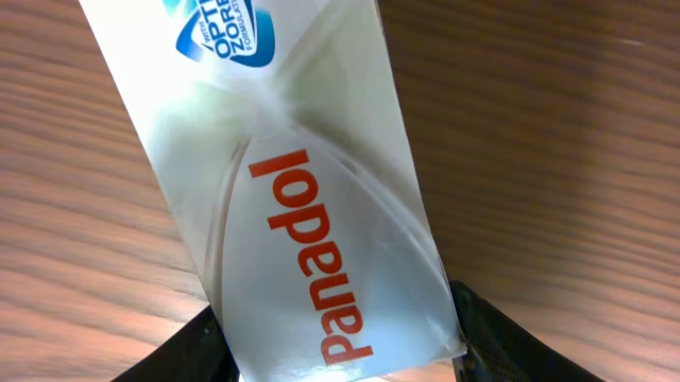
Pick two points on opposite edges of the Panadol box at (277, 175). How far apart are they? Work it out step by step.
Real span ≈ 4.9 cm
Edge pixels: (168, 204), (407, 142)
Span in the image = √((407 - 168)² + (204 - 142)²) = 247 px
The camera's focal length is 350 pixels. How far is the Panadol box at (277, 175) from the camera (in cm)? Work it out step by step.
Distance = focal length · real span / span in the image = 350 · 4.9 / 247 = 6.9 cm
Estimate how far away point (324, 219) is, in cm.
6.8
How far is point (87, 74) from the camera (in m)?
0.083
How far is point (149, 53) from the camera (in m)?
0.061
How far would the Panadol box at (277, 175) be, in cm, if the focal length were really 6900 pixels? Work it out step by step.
Distance = focal length · real span / span in the image = 6900 · 4.9 / 247 = 136.9 cm
